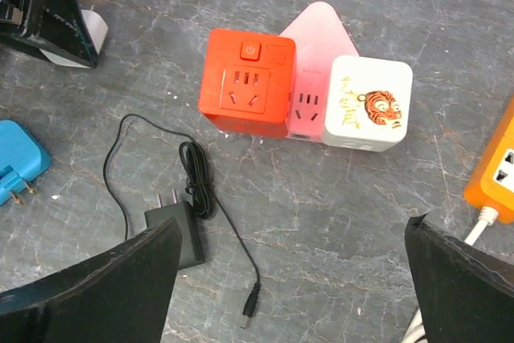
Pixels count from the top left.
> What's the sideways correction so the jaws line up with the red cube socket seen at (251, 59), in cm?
3 centimetres left
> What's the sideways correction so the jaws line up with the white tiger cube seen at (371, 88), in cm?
5 centimetres right
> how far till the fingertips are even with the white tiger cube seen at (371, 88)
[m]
0.14 metres
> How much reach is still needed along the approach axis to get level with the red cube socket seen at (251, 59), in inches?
6 inches
